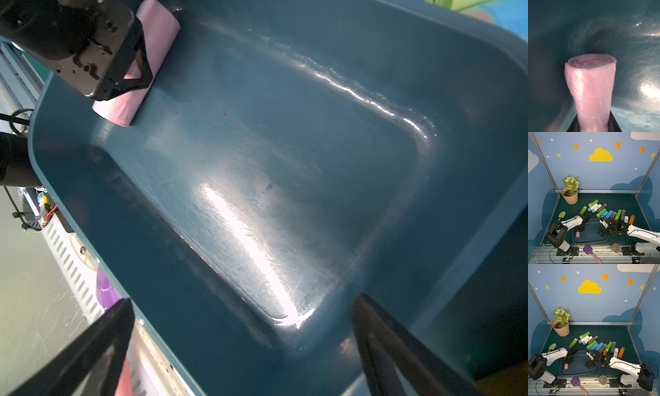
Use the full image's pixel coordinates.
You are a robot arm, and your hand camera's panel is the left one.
### In the image from the wrist camera, what shift lines the gripper up on the storage box at x=293, y=172? (Unit: centimeters)
About 5.0 centimetres right and 1.1 centimetres up.

